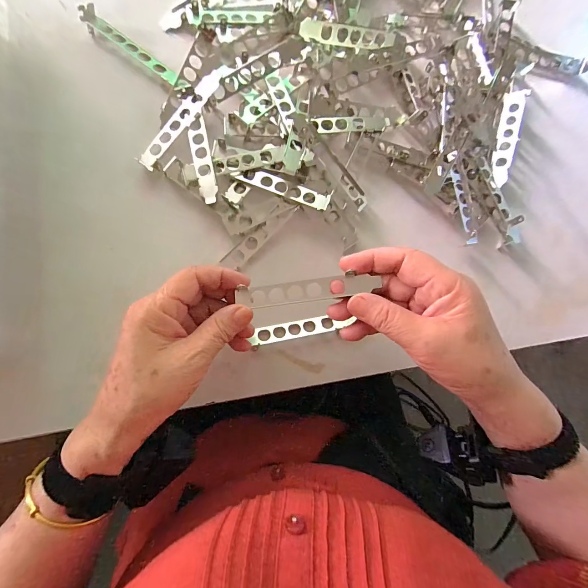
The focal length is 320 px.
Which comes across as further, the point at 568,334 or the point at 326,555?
the point at 568,334

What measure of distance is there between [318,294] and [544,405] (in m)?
0.182

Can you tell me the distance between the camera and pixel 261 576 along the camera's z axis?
0.619 ft

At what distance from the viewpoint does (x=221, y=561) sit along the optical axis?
0.635ft

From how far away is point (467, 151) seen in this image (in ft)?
1.216

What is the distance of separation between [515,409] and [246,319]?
8.24 inches

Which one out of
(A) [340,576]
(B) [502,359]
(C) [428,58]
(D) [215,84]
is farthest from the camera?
(C) [428,58]

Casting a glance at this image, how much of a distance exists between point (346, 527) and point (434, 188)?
334 mm

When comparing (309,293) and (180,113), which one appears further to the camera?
(180,113)

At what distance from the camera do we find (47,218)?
30.3 cm

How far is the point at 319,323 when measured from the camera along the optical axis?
1.084 ft

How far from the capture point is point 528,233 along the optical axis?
0.380 meters

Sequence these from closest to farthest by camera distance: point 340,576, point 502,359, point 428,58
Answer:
1. point 340,576
2. point 502,359
3. point 428,58

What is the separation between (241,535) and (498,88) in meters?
0.519

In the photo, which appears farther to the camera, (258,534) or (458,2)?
(458,2)

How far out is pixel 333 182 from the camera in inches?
13.57

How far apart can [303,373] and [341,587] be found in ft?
0.551

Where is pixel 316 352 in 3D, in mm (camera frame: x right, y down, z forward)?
(24, 60, 331)

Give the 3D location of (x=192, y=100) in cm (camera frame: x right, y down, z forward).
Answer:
(-10.2, -19.4, 32.5)

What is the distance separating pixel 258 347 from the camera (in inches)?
12.70

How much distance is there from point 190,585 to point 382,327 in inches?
7.76

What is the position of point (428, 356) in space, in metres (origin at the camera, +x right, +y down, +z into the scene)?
(0.094, 0.043, 0.225)

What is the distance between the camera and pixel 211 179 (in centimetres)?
31.3
